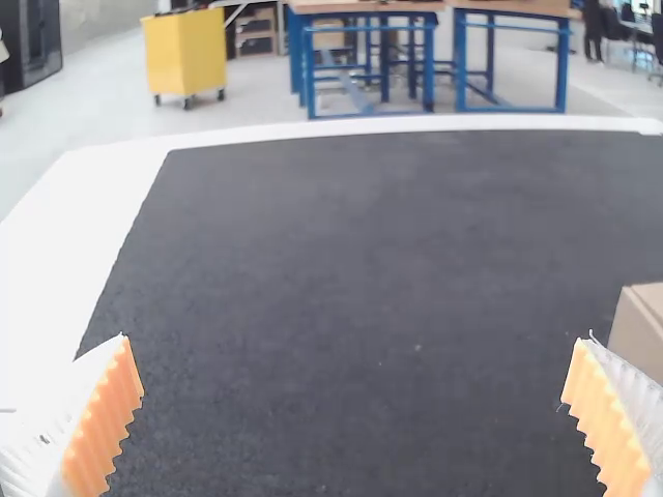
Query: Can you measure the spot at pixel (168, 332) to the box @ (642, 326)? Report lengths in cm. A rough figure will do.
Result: about 37 centimeters
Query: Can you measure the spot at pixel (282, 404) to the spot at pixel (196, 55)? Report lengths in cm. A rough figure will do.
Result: about 463 centimeters
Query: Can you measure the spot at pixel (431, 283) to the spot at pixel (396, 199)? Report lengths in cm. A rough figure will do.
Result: about 20 centimeters
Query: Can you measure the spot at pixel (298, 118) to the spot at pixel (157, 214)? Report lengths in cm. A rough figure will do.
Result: about 342 centimeters
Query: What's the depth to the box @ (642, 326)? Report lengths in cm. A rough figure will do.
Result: about 31 centimeters
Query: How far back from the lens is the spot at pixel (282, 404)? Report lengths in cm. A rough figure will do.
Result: about 39 centimeters
